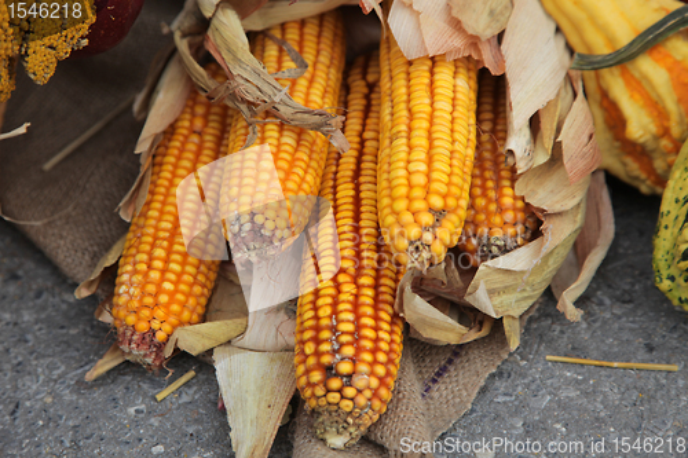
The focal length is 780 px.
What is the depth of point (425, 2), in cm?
37.0
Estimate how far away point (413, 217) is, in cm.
33.0
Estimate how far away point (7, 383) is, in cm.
37.9
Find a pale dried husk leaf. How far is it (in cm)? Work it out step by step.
Location: (154, 129)
Endpoints: (125, 220), (180, 59)
Span in pixels = √((180 - 125)² + (220 - 59)²) = 170 px
Real span ≈ 8.7 cm
Depth = focal length · real span / span in pixels = 780 · 8.7 / 170 = 39.9 cm
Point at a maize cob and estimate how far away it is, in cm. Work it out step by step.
Location: (358, 286)
Endpoints: (341, 446), (363, 58)
Span in pixels = √((363 - 341)² + (446 - 58)²) = 389 px
Real span ≈ 16.6 cm
Depth = focal length · real span / span in pixels = 780 · 16.6 / 389 = 33.3 cm
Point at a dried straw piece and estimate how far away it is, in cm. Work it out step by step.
Location: (611, 363)
Endpoints: (545, 358), (677, 369)
Span in pixels = √((677 - 545)² + (369 - 358)²) = 132 px
Real span ≈ 6.4 cm
Depth = focal length · real span / span in pixels = 780 · 6.4 / 132 = 37.8 cm
